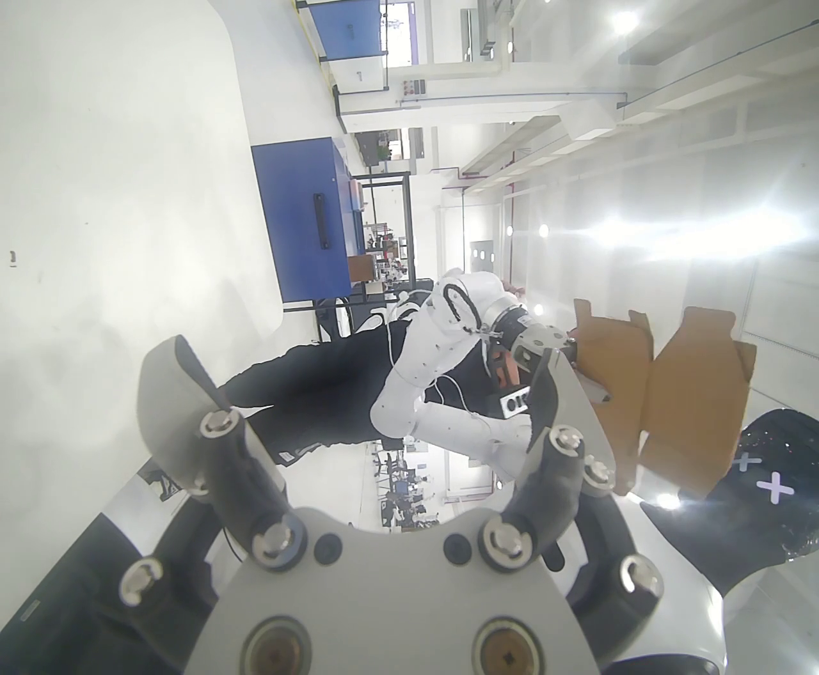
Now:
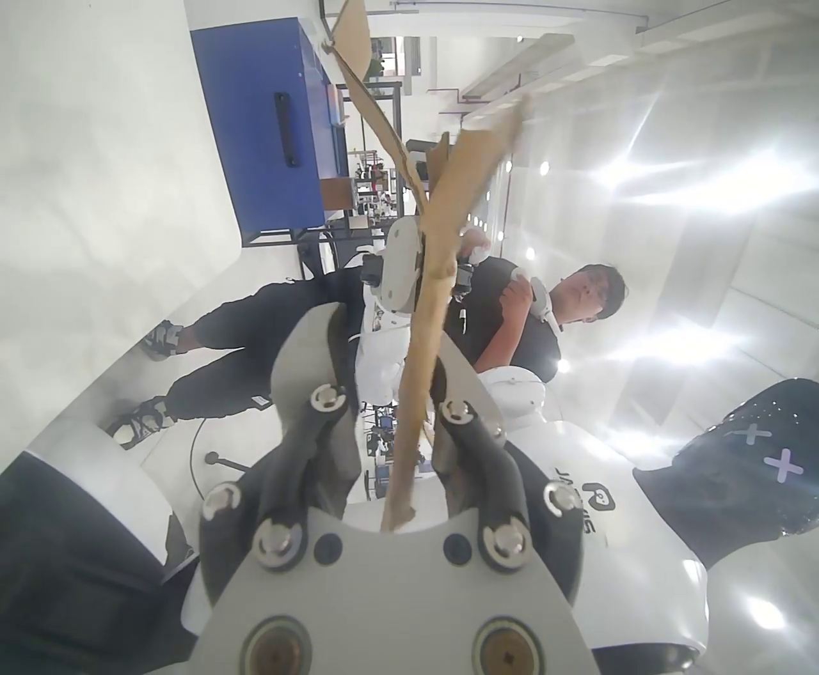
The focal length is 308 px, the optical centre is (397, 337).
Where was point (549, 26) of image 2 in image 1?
[538, 110]
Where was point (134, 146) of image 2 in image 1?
[216, 244]
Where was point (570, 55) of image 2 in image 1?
[558, 132]
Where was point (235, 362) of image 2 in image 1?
[265, 420]
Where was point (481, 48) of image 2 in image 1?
[477, 132]
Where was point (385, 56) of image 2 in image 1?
[392, 143]
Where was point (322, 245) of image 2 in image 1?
[339, 310]
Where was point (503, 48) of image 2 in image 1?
[497, 131]
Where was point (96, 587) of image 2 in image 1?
[129, 640]
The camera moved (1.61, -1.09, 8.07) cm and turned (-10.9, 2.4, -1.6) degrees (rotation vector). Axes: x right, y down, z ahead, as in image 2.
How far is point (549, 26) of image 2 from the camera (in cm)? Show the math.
In image 1: (538, 110)
Lens distortion: too large to triangulate
Depth: about 416.5 cm
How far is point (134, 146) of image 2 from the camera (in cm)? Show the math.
In image 1: (216, 244)
Lens distortion: too large to triangulate
Depth: about 33.7 cm
